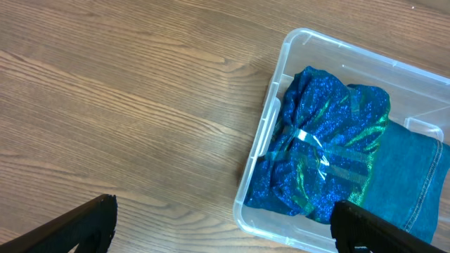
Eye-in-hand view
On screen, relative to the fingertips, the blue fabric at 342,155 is higher.
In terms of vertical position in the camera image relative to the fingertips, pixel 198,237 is further down.
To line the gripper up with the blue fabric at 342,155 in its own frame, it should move 6.4 inches to the right and 4.1 inches down.
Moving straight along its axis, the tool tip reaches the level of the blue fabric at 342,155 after 7.8 inches.
